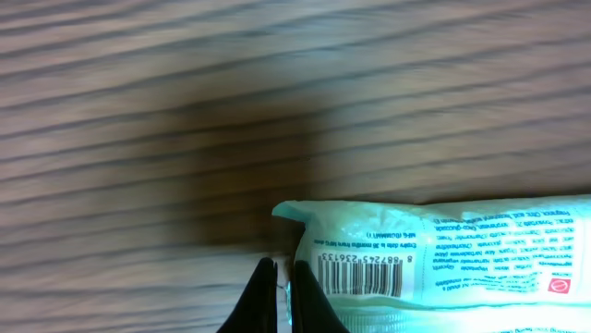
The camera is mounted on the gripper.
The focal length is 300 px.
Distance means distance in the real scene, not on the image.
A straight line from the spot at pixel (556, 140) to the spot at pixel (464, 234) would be 4.8 cm long.
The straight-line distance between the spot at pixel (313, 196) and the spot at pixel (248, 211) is 2.3 cm.
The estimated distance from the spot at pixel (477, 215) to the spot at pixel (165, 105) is 11.3 cm.
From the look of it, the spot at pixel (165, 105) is 9.6 cm from the camera.
